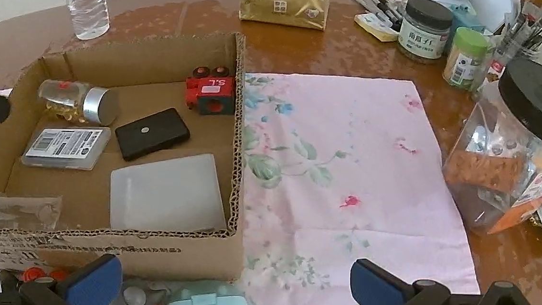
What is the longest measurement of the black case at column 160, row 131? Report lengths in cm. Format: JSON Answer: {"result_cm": 6.7}
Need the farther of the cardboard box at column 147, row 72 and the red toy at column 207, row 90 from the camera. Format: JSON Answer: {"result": "cardboard box"}
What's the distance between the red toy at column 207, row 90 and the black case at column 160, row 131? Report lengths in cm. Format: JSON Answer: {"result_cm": 6.2}
